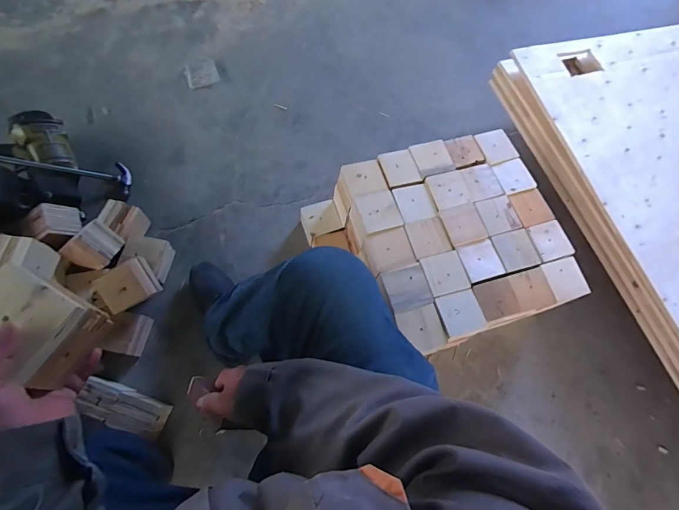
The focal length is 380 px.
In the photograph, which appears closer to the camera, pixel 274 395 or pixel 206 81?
pixel 274 395

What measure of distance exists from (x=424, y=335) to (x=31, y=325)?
62.2 cm

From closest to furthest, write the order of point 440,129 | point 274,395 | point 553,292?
point 274,395 → point 553,292 → point 440,129

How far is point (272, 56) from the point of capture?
132.7 cm

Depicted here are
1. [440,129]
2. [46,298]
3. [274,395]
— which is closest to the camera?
[46,298]

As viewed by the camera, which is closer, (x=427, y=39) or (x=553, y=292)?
(x=553, y=292)

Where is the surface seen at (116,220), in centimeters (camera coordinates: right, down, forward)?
(-54.2, -8.4, 94.5)

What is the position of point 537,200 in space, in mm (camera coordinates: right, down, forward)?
(491, -136, 932)

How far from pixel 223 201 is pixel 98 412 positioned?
58.6cm

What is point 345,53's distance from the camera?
138.0 centimetres

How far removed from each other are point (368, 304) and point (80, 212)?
33.70 inches

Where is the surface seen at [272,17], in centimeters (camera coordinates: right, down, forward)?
(-24.6, -87.7, 141.9)

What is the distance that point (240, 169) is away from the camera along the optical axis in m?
1.16

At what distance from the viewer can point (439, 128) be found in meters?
1.27

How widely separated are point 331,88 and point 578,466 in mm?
1320

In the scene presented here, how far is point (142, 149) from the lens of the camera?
45.00 inches

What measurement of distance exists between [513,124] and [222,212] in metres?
0.96

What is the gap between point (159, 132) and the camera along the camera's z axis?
1165mm

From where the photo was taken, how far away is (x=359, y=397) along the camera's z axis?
43.3 centimetres

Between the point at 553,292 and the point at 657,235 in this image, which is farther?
the point at 657,235

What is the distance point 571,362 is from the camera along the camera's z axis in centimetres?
104.9

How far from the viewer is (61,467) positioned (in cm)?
35.6

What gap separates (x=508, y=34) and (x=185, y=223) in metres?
1.31
